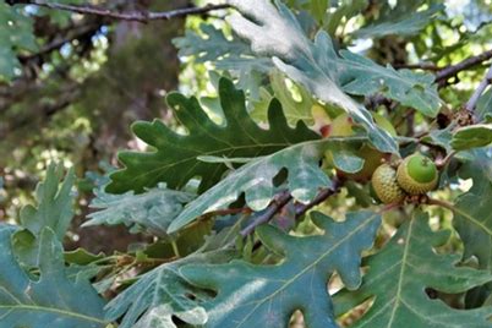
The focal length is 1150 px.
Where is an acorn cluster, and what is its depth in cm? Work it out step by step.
Pixel: (405, 179)
Edges: (375, 189), (436, 169)
Apparent span = √((436 − 375)² + (189 − 169)²) = 64 px
Physical span ≈ 2.6 cm
Distance from the camera = focal length × physical span ÷ apparent span = 1150 × 2.6 ÷ 64 = 46.7 cm
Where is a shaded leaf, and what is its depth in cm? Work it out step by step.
Pixel: (202, 142)
Edges: (111, 174), (302, 125)
Apparent span = √((302 − 111)² + (174 − 125)²) = 197 px
Physical span ≈ 8.7 cm
Distance from the camera = focal length × physical span ÷ apparent span = 1150 × 8.7 ÷ 197 = 50.8 cm
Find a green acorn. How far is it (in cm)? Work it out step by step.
Pixel: (417, 174)
Edges: (397, 171), (437, 176)
Apparent span = √((437 − 397)² + (176 − 171)²) = 40 px
Physical span ≈ 1.7 cm
Distance from the camera = focal length × physical span ÷ apparent span = 1150 × 1.7 ÷ 40 = 48.9 cm
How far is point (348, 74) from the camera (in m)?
0.495
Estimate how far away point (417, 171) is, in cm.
46.8
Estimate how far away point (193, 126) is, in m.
0.497
